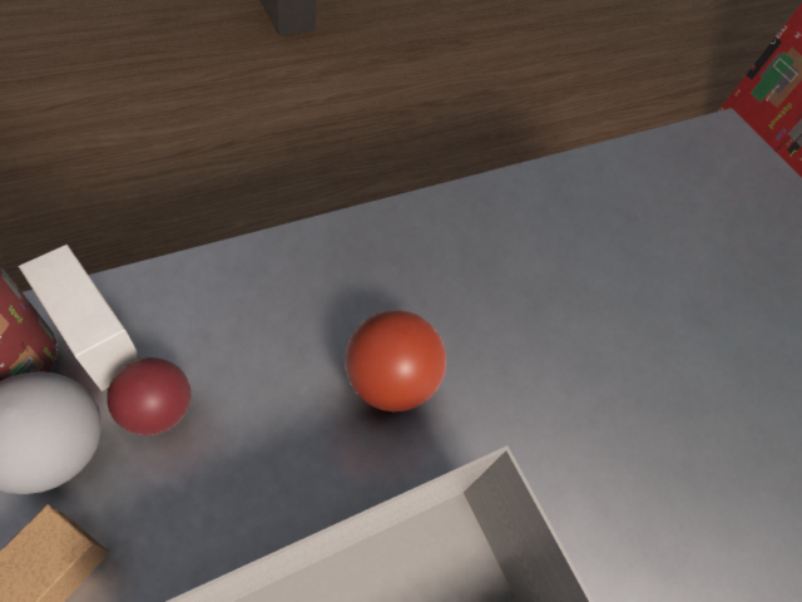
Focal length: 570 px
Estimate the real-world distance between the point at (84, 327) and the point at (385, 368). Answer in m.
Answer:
0.179
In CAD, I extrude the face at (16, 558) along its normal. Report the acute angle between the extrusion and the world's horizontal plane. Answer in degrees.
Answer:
90
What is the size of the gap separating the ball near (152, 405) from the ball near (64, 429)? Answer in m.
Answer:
0.005
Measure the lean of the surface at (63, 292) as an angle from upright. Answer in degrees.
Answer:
90
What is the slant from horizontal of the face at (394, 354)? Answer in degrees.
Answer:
22
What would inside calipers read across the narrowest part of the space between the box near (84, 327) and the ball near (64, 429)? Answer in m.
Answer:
0.009
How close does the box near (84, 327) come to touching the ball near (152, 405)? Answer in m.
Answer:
0.008
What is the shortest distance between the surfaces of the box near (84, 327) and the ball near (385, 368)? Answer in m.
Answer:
0.132
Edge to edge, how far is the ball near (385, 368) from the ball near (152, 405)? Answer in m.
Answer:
0.097
